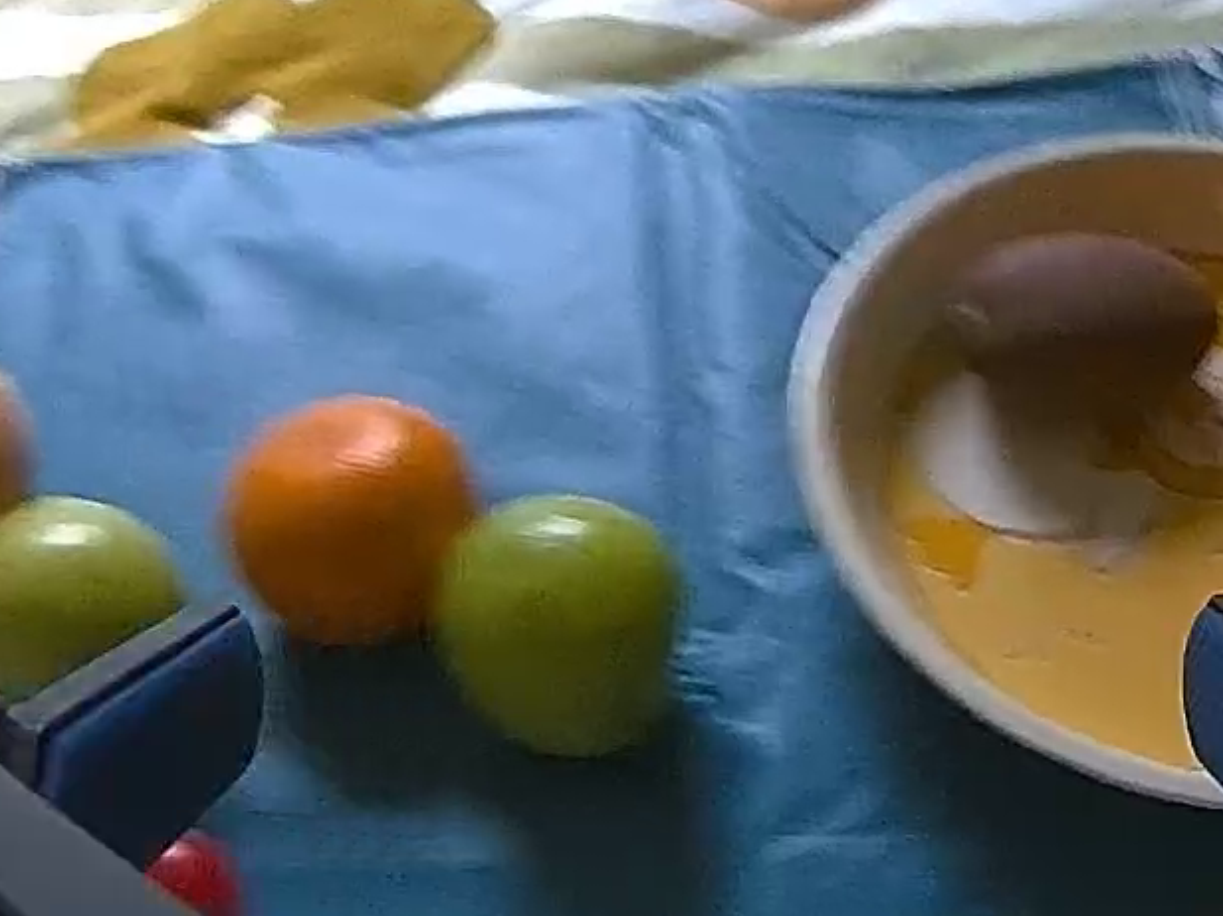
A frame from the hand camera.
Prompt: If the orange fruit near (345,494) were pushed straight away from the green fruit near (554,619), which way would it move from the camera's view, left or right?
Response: Left.

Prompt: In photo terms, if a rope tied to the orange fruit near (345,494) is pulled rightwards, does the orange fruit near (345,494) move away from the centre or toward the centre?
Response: Toward the centre.

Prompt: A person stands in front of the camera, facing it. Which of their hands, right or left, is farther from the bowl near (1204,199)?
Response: Right.

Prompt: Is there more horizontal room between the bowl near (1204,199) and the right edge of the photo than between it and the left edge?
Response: No.

